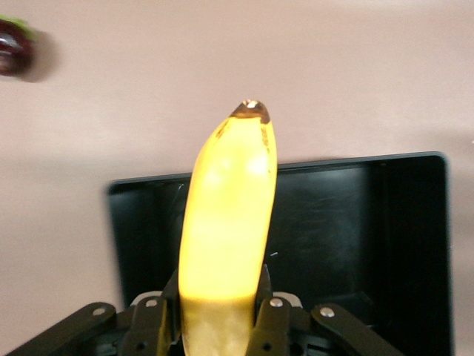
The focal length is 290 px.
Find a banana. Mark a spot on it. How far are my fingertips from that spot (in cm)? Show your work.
Where the fingertips would meet: at (221, 289), depth ≈ 16.4 cm
Banana: at (229, 204), depth ≈ 11.2 cm
Forward = object depth − fingertip depth = 11.2 − 16.4 = -5.2 cm
Right of the fingertips ≈ 0.7 cm
Down from the fingertips ≈ -5.3 cm
Total distance = √(forward² + right² + down²) = √((-5.2)² + 0.7² + (-5.3)²) = 7.5 cm
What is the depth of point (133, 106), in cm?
35.4
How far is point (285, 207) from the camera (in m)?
0.363
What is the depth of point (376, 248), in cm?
36.7
